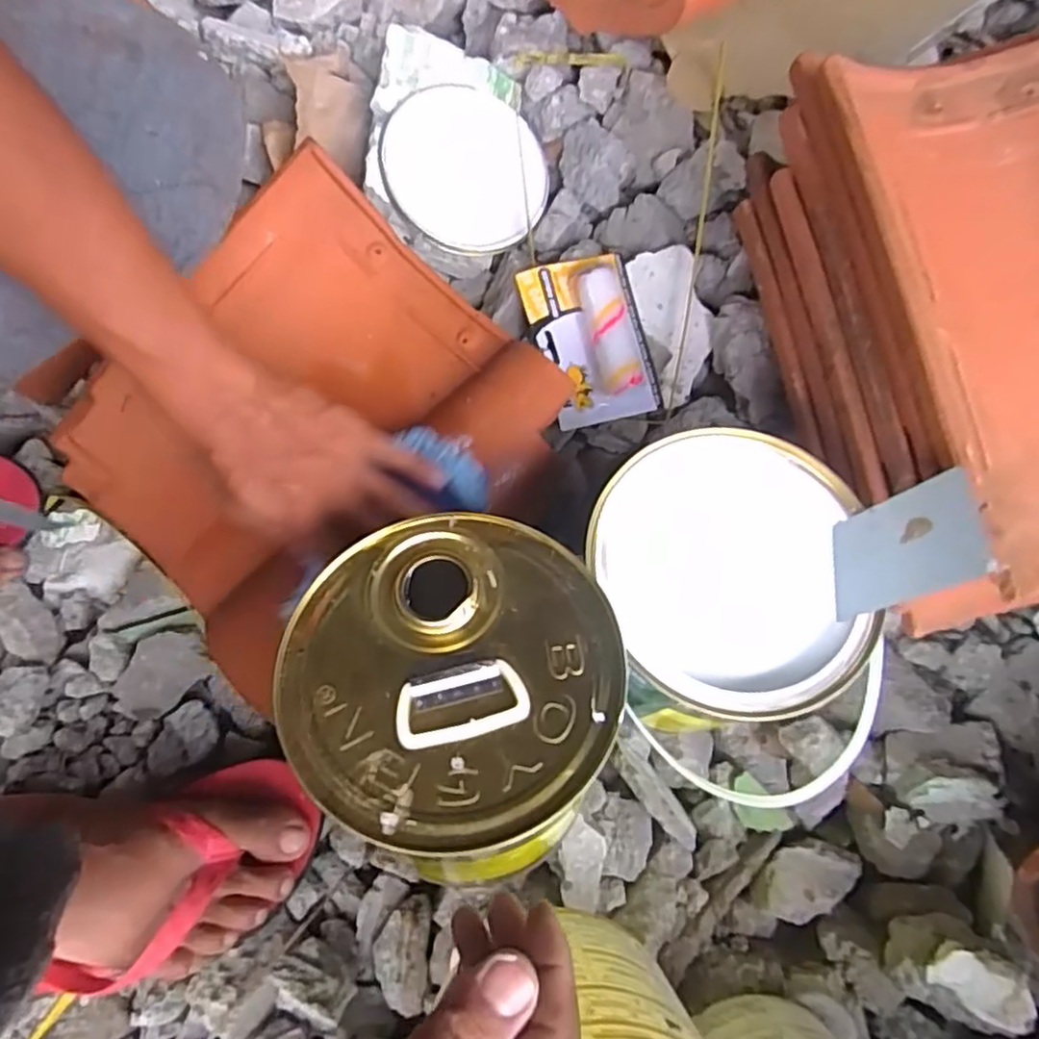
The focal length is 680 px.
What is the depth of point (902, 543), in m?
0.348
